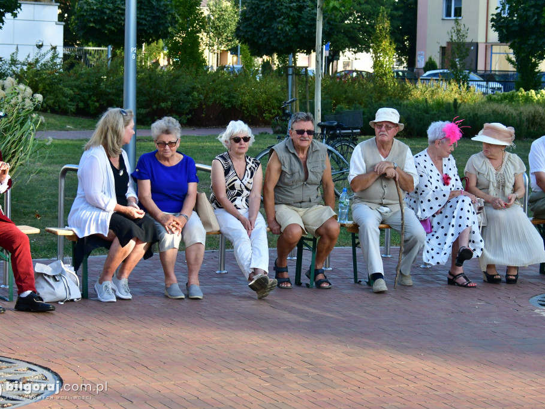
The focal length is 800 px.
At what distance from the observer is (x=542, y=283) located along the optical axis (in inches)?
288

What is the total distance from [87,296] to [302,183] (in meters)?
2.10

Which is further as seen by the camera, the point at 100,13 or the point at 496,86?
the point at 496,86

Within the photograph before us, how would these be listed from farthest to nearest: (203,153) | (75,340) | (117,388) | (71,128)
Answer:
(71,128) → (203,153) → (75,340) → (117,388)

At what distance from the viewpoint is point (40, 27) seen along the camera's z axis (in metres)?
27.0

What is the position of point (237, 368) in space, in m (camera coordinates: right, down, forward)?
(-0.20, 0.96, 4.70)

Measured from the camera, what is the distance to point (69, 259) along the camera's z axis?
6684 mm

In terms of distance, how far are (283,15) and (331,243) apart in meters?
11.4

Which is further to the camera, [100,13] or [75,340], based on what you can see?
[100,13]

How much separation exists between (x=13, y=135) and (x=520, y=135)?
1586 centimetres

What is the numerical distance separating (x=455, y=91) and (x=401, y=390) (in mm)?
22076

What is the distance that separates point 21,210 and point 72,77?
45.3 ft

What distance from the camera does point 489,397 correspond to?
4.33m

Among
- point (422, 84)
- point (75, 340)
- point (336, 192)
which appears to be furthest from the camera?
point (422, 84)

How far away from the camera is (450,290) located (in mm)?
6958

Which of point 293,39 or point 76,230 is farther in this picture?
point 293,39

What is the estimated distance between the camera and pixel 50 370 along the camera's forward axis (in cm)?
453

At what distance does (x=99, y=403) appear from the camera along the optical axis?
13.3 feet

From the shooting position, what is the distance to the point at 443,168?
7.41 m

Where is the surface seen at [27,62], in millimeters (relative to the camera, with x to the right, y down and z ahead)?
(-7083, -4113, 23160)

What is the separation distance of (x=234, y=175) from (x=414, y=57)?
51.2 metres

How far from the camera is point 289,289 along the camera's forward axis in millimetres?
6866

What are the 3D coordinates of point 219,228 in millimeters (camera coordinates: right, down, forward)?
(-447, 201, 6781)
